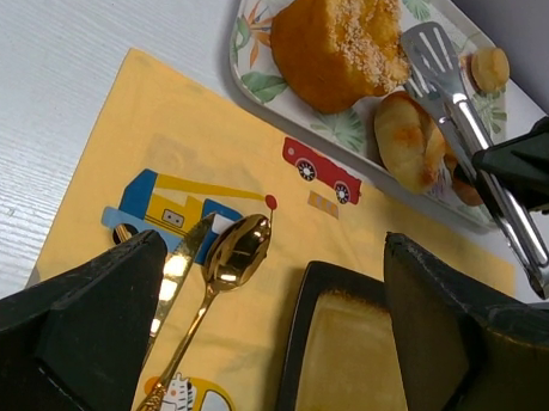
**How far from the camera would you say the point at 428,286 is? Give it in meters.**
~0.099 m.

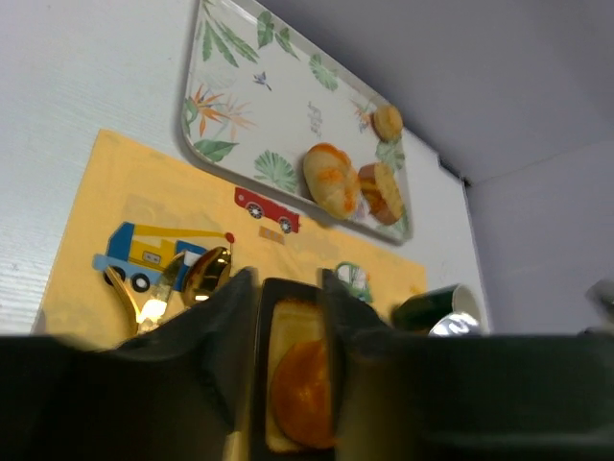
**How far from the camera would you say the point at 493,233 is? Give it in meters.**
~0.930 m.

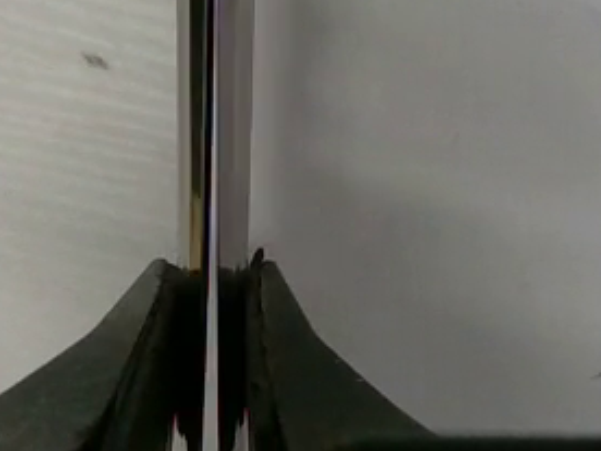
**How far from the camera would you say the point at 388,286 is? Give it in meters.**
~0.176 m.

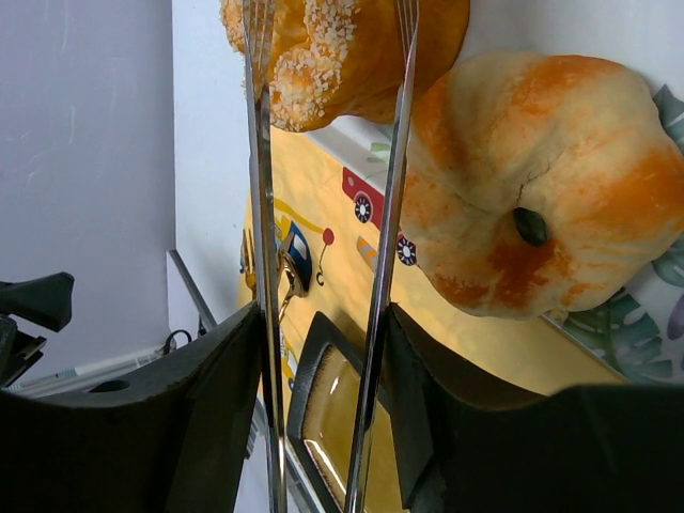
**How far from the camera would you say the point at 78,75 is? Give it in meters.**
~0.582 m.

